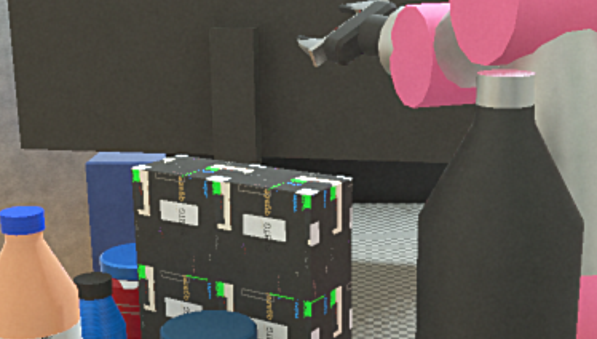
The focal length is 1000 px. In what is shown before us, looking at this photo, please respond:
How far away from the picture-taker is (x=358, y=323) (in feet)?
3.351

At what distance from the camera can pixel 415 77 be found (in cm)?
87.6

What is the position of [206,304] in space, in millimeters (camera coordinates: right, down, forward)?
(-75, 110, 808)

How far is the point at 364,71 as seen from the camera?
121.1 centimetres

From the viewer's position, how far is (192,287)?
0.813 m

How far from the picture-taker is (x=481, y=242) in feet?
1.655

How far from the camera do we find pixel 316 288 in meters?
0.752

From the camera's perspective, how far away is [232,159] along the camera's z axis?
124.5 centimetres

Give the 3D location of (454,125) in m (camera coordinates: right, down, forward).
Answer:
(0.186, -0.052, 1.201)

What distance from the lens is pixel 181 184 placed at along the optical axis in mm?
798

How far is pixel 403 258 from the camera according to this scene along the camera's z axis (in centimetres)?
123.5
